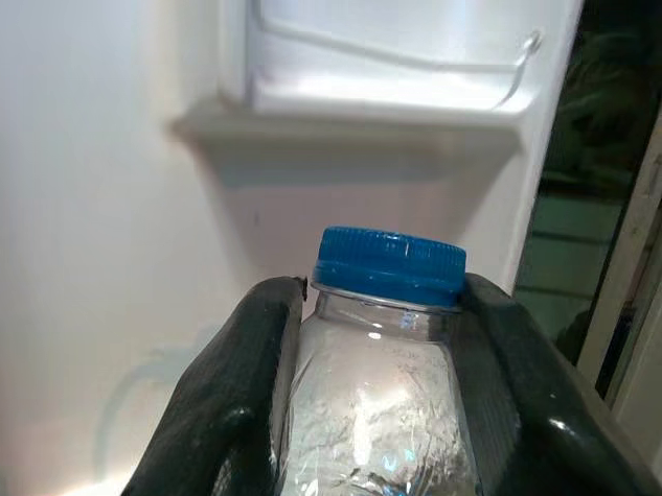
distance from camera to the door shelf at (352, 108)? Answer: 7.7 inches
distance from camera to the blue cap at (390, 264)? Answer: 3.2 inches
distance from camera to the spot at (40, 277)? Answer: 7.8 inches
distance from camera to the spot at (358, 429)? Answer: 3.0 inches
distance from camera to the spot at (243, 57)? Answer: 6.5 inches
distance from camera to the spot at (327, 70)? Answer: 8.2 inches
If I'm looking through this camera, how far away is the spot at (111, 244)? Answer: 8.2 inches
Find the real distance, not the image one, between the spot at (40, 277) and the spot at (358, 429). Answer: 7.4 inches
